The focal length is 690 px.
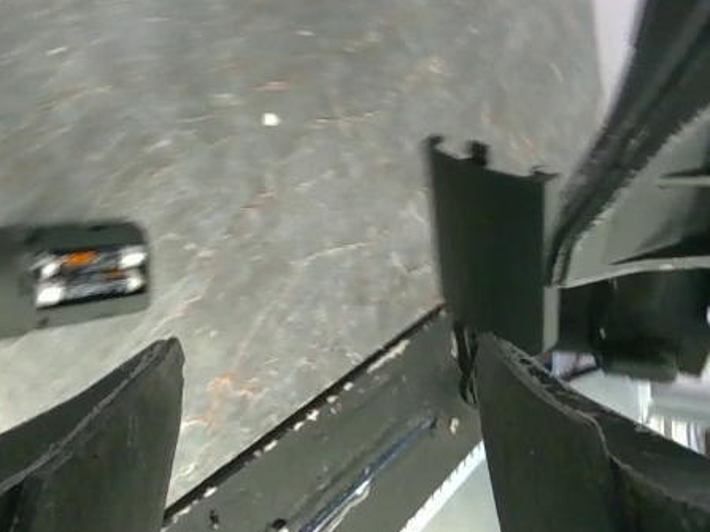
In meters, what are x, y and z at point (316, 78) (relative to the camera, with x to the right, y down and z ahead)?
(-0.021, -0.101, 0.368)

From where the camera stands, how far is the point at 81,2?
10.33 inches

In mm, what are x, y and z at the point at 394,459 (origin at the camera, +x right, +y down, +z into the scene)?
(25, 122, 432)

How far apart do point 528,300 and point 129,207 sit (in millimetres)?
179

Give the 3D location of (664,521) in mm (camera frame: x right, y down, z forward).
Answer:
(29, 24, 65)

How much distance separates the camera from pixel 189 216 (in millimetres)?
307

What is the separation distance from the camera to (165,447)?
13.0 cm

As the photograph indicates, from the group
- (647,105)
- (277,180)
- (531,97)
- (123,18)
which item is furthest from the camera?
(531,97)

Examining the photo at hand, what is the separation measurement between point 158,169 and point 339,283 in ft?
0.43

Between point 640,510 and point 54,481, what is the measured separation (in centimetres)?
6.4

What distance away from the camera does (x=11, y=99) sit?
244 mm

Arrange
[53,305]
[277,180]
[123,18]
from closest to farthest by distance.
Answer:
[53,305] < [123,18] < [277,180]

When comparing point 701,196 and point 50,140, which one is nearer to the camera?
point 701,196

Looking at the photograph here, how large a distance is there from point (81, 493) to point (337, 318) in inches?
11.99

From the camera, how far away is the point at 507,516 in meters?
0.12

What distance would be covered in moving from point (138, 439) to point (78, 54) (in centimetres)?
20.1

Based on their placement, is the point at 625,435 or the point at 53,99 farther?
the point at 53,99

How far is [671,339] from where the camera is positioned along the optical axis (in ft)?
1.47

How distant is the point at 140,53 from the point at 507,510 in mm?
240

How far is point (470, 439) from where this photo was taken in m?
0.50

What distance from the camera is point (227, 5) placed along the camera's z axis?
319 millimetres

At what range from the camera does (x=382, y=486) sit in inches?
16.66

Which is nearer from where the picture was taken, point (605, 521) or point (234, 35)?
point (605, 521)
